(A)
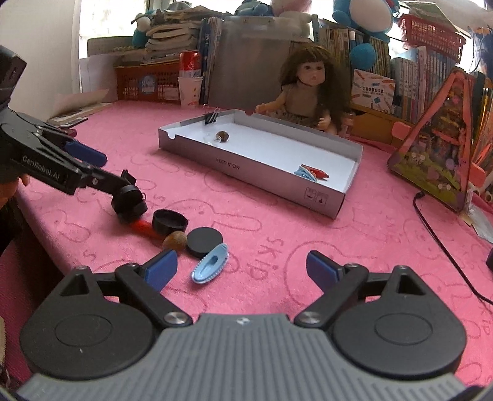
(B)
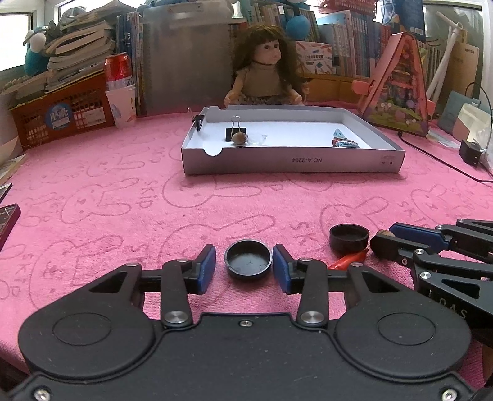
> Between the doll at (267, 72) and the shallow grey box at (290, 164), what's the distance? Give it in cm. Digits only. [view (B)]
33.0
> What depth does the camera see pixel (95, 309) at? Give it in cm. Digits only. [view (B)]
5.5
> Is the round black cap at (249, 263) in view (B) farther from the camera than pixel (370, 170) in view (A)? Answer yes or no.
no
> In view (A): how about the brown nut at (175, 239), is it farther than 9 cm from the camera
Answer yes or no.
yes
